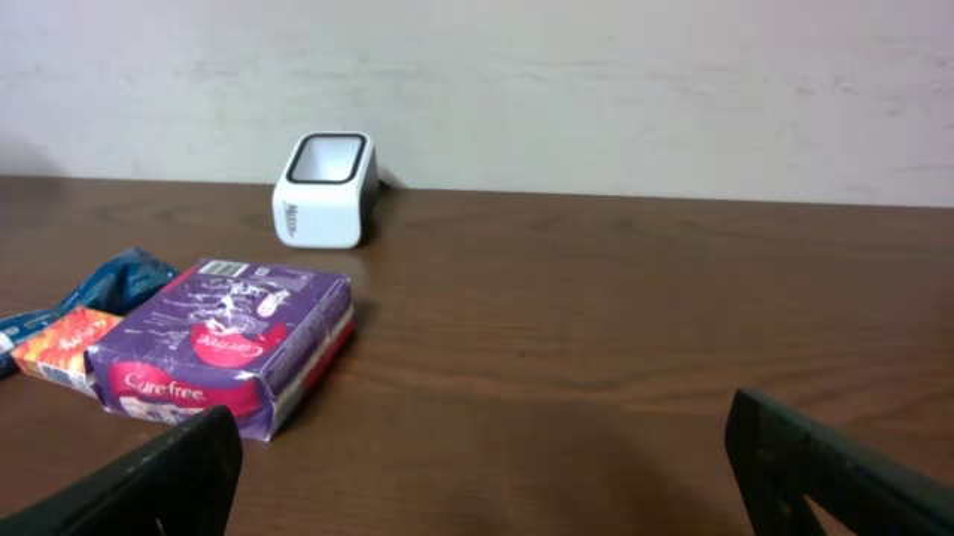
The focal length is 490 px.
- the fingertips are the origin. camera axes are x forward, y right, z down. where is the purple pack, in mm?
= (185, -141, 10)
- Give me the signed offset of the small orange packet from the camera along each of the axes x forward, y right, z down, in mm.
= (311, -276, 59)
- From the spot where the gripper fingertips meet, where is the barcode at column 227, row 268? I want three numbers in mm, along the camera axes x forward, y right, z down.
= (254, -178, -33)
